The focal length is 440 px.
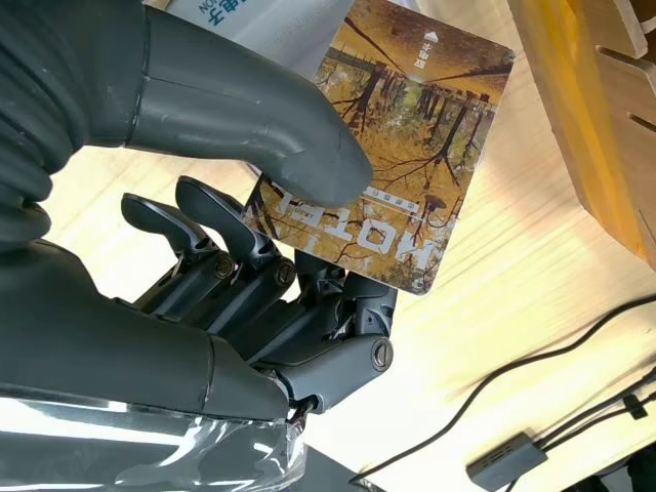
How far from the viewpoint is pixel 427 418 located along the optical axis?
0.364 m

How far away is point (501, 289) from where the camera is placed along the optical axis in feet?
0.977

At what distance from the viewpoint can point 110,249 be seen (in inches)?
9.38

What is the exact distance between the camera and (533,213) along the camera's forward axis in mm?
267

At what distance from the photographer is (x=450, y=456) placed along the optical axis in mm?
412

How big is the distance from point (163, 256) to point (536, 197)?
22.0 cm

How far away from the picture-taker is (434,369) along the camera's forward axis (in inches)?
12.97

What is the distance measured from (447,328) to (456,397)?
8.5 cm

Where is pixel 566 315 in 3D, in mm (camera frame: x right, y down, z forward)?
(185, 54, 330)

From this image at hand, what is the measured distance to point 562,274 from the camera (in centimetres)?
30.4

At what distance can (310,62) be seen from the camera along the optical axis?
0.203 metres

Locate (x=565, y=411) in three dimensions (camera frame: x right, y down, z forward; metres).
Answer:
(0.233, 0.163, 0.416)

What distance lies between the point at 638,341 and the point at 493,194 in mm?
249

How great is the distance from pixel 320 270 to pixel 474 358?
23.3 centimetres

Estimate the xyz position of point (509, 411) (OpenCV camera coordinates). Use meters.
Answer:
(0.167, 0.152, 0.393)

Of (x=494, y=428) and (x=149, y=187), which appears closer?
(x=149, y=187)

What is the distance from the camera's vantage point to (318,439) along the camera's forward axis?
34.6 cm

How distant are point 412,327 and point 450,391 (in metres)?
0.089

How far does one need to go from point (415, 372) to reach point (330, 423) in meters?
0.078

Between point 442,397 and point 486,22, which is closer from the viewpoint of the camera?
point 486,22
